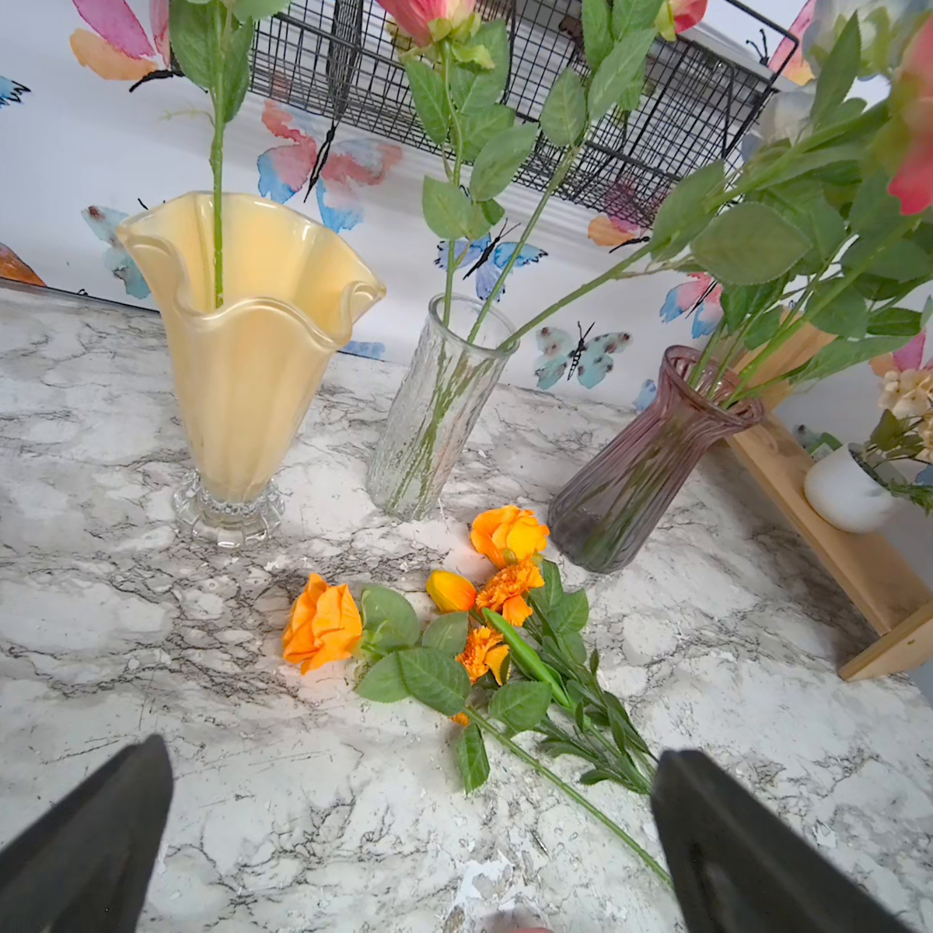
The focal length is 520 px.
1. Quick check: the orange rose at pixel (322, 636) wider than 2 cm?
Yes.
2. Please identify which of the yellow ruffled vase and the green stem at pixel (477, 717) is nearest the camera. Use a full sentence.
Of the yellow ruffled vase and the green stem at pixel (477, 717), the lower depth value goes to the yellow ruffled vase.
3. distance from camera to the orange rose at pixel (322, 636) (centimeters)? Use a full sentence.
From where the picture was taken, the orange rose at pixel (322, 636) is about 36.6 cm away.
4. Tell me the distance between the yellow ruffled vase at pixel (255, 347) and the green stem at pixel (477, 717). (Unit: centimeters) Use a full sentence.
Taking depth into account, the yellow ruffled vase at pixel (255, 347) and the green stem at pixel (477, 717) are 28.8 cm apart.
